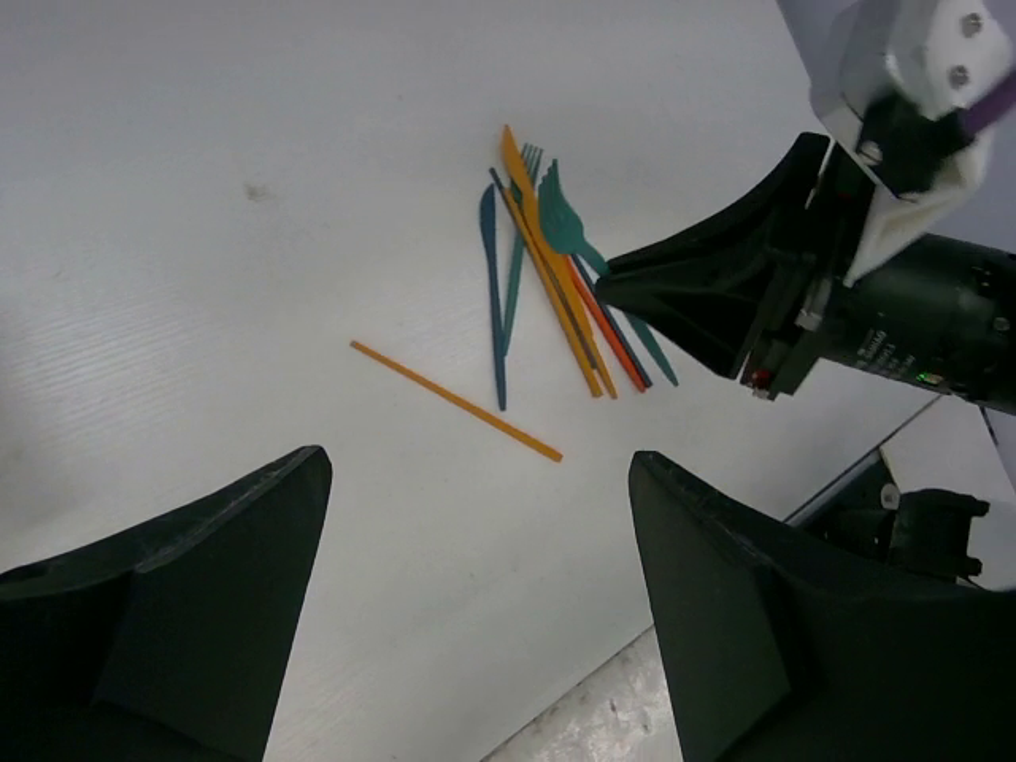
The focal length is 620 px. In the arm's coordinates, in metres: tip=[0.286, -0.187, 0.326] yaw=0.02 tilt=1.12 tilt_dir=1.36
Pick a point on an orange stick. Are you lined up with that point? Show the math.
Orange stick: pixel (429, 384)
Where the gripper would land if lowered vertically: (304, 491)
Offset right in the image ≈ 0.085 m
Offset up in the image ≈ 0.079 m
Image right, in the arm's axes = (cos(yaw), sin(yaw)) = (cos(0.02), sin(0.02)) = (1.000, 0.020)
Image up, in the arm's axes = (-sin(yaw), cos(yaw)) = (-0.020, 1.000)
Move = offset right * image right + offset up * image up = 0.085 * (1.000, 0.020) + 0.079 * (-0.020, 1.000) = (0.083, 0.081) m
Goal = tip + move = (0.286, -0.187) + (0.083, 0.081) = (0.369, -0.106) m
Distance to move = sqrt(0.083^2 + 0.081^2) = 0.116 m
Lined up (within 0.02 m)? 0.116 >= 0.02, so no
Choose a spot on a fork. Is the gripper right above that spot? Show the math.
Fork: pixel (565, 230)
Where the gripper would land if lowered vertically: (304, 491)
Offset right in the image ≈ 0.199 m
Offset up in the image ≈ 0.221 m
Image right, in the arm's axes = (cos(yaw), sin(yaw)) = (cos(0.02), sin(0.02)) = (1.000, 0.020)
Image up, in the arm's axes = (-sin(yaw), cos(yaw)) = (-0.020, 1.000)
Move = offset right * image right + offset up * image up = 0.199 * (1.000, 0.020) + 0.221 * (-0.020, 1.000) = (0.195, 0.225) m
Goal = tip + move = (0.286, -0.187) + (0.195, 0.225) = (0.481, 0.038) m
Distance to move = sqrt(0.195^2 + 0.225^2) = 0.298 m
Lined up (within 0.02 m)? 0.298 >= 0.02, so no
